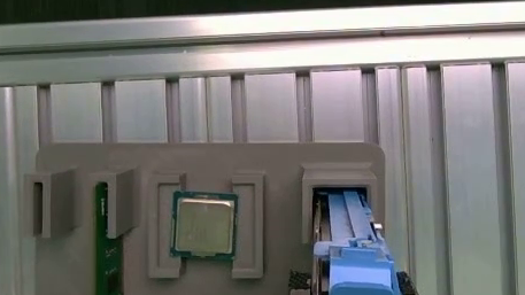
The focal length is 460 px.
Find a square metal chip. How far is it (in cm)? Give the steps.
Location: (203, 216)
Edges: (202, 257), (206, 193)
Span in the image = sqrt((206 - 202)^2 + (257 - 193)^2) = 64 px
Real span ≈ 3.6 cm
Depth = focal length * real span / span in the image = 460 * 3.6 / 64 = 25.9 cm
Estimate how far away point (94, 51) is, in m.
0.276
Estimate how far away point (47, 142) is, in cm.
27.4
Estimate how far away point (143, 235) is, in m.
0.266
